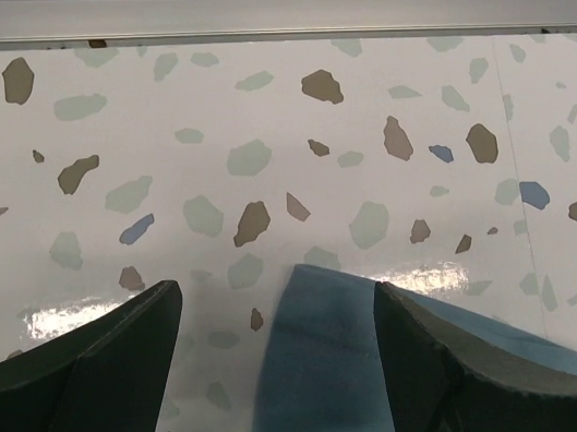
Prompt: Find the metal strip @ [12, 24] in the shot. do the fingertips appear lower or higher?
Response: lower

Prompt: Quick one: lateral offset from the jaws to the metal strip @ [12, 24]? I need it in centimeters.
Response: 11.9 centimeters to the left

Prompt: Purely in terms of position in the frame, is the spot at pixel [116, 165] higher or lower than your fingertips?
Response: higher

